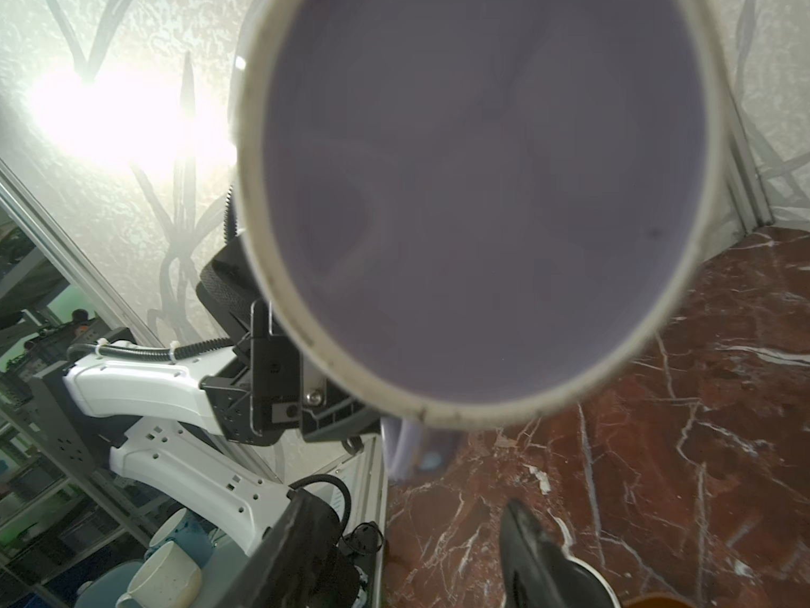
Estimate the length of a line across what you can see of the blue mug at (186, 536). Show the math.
True span ≈ 11.0 cm
Edges: (155, 532), (209, 540)
Span in pixels = sqrt((209 - 155)^2 + (540 - 532)^2) = 55 px
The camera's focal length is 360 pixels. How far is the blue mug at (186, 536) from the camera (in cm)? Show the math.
Distance = focal length * true span / span in pixels = 360 * 11.0 / 55 = 72.0 cm
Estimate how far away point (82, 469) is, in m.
0.368
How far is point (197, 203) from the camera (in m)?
0.633
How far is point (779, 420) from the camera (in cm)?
33.4
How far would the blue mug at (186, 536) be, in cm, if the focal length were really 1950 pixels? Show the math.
Distance = focal length * true span / span in pixels = 1950 * 11.0 / 55 = 390.0 cm
